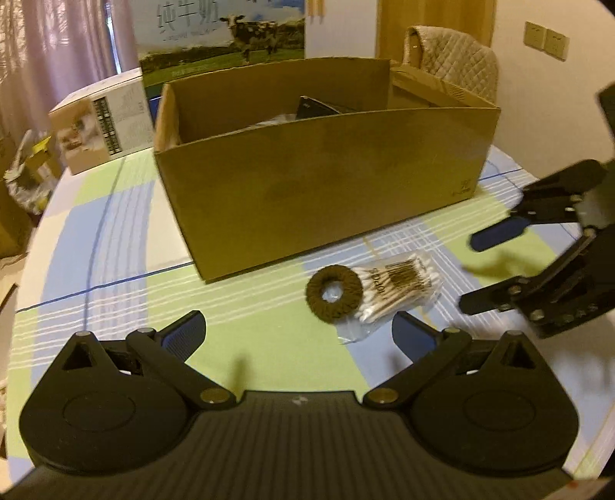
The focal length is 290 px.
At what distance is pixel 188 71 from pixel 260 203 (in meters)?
0.32

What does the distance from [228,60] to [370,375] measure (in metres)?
0.46

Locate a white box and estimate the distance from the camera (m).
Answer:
[100, 127], 0.365 m

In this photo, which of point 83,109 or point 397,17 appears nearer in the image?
point 83,109

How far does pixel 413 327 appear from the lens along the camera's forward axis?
0.371 ft

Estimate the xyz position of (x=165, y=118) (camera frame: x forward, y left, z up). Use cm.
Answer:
(21.4, 11.7, 11.0)

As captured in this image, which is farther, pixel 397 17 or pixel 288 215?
pixel 397 17

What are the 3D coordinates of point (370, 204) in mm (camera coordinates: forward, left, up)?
(253, -64, 37)

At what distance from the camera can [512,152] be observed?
2.578 feet

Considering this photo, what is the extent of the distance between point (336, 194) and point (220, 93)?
220mm

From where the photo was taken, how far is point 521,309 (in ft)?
0.43

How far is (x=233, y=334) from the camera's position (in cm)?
21.0

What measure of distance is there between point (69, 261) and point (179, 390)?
0.31 m

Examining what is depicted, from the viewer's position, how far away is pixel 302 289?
0.788 feet

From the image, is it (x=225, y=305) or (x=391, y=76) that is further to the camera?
(x=391, y=76)

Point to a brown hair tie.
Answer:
[334,292]

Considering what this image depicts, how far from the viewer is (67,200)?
34.1cm

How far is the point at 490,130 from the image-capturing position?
0.25m

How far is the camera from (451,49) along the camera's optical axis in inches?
23.77

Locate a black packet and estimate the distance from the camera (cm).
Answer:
(313, 108), 31.5 cm

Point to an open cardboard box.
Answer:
(326, 192)
